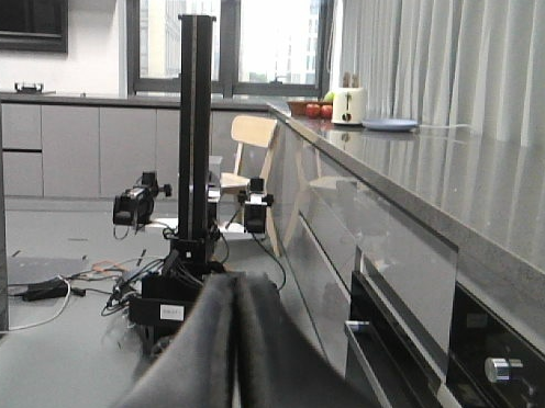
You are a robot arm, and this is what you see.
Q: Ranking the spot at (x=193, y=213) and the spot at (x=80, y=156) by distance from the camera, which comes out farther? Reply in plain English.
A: The spot at (x=80, y=156) is the farther one.
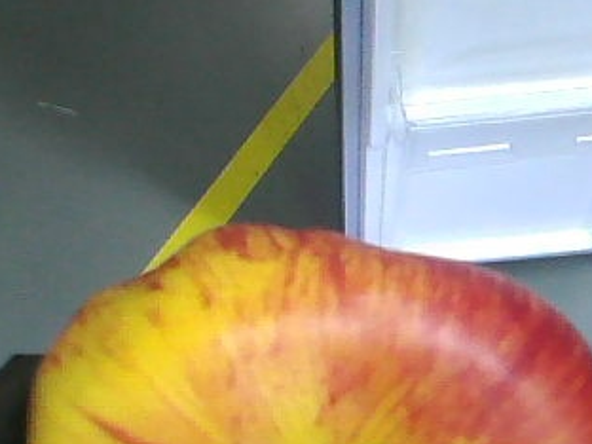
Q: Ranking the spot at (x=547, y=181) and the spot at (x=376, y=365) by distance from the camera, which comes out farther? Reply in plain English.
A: The spot at (x=547, y=181) is the farther one.
